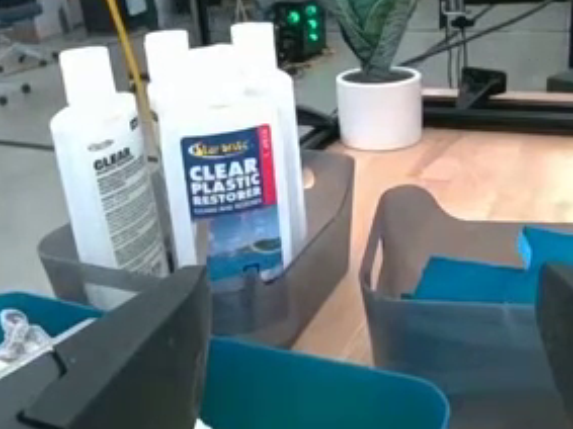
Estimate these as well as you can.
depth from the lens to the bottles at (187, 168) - 34.3cm
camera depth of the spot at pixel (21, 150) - 359.6cm
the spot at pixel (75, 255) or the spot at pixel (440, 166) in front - the spot at pixel (75, 255)
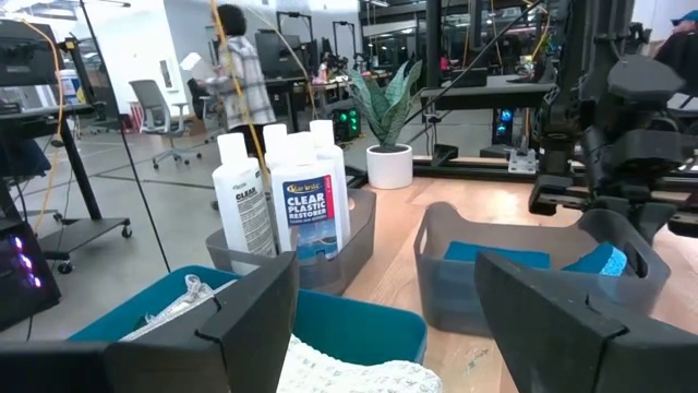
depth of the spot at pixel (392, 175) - 70.8cm
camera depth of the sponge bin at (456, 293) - 31.0cm
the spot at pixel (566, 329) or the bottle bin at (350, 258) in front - the spot at pixel (566, 329)
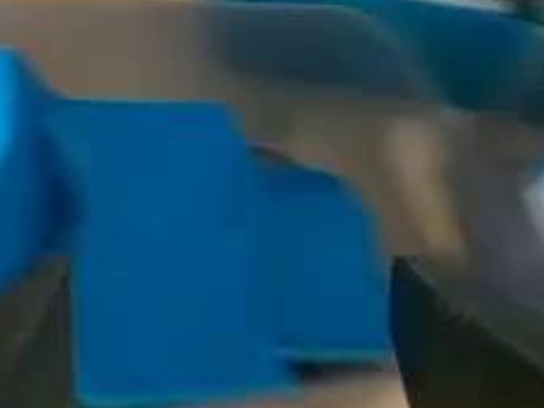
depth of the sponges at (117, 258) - 23.9cm
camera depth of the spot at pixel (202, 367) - 23.2cm
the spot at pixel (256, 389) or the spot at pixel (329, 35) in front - the spot at pixel (256, 389)
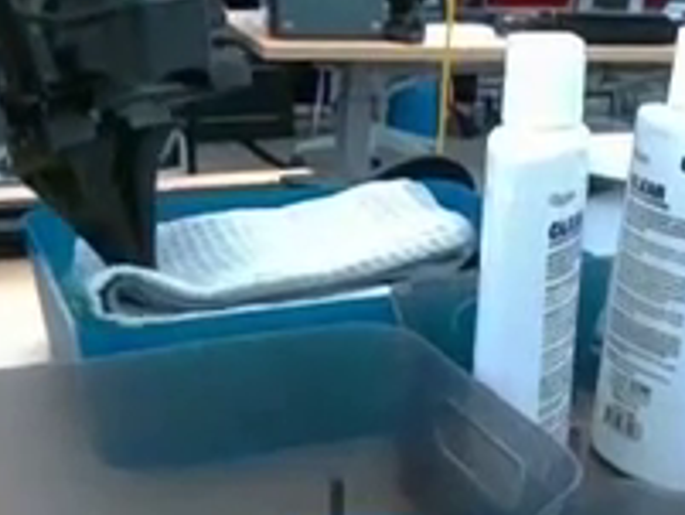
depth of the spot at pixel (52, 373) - 36.1cm
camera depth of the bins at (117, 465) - 37.8cm
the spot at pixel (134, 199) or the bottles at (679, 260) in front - the bottles at (679, 260)
